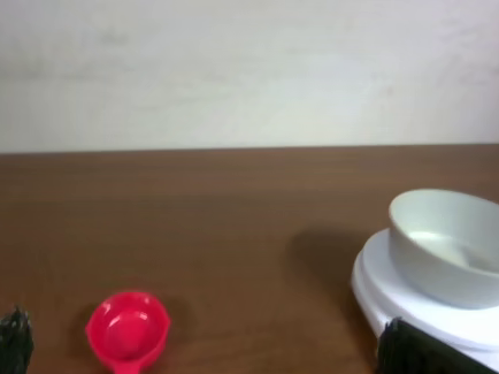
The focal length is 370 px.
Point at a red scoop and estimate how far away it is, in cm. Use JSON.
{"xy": [128, 325], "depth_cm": 29.4}
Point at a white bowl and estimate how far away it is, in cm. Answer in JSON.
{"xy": [473, 252], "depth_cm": 34.1}
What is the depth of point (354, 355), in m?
0.29
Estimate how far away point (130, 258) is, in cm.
38.3
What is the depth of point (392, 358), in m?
0.10
